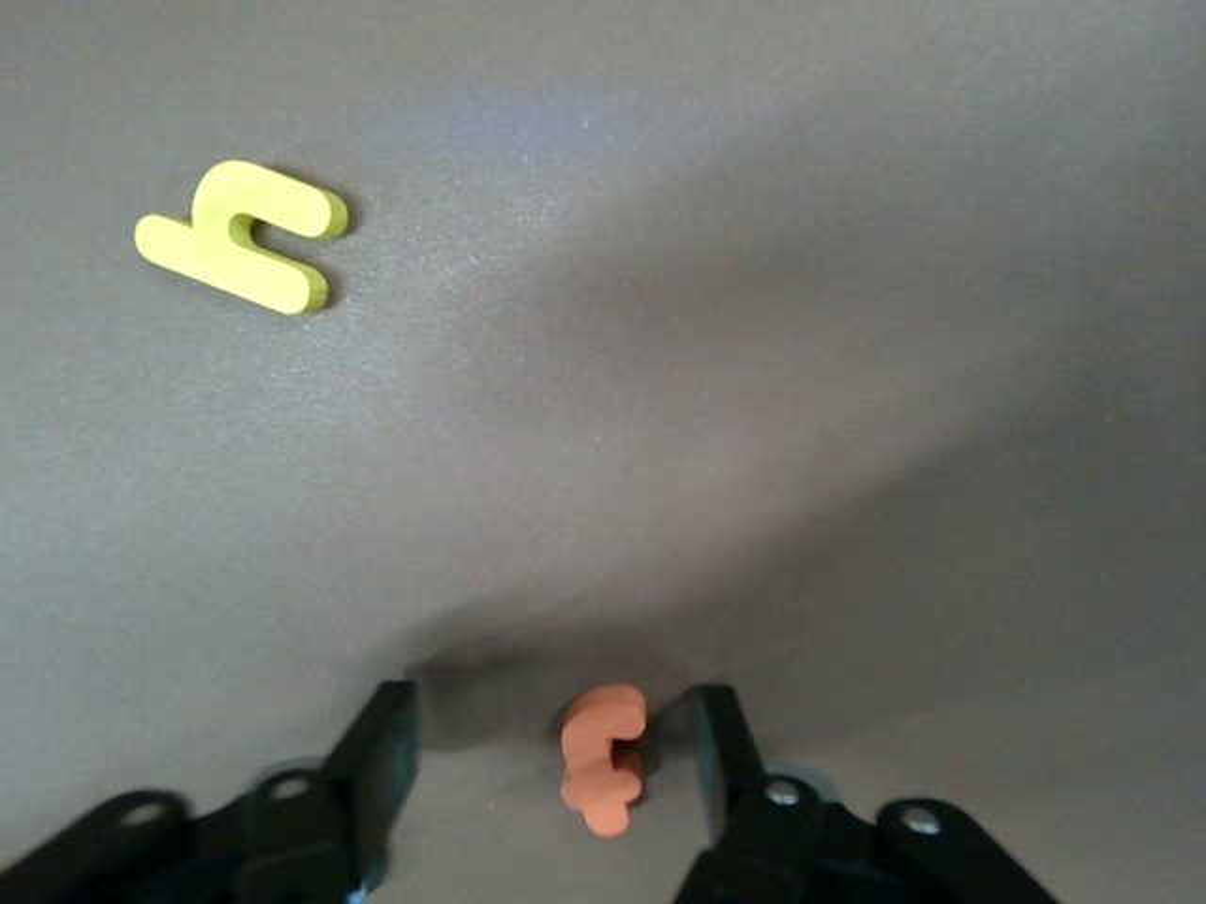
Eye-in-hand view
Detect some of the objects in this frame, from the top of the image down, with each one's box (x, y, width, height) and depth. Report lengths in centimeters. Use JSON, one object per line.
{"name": "yellow letter", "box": [134, 160, 215, 155], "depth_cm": 13.1}
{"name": "orange letter", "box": [562, 686, 84, 150], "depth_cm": 15.1}

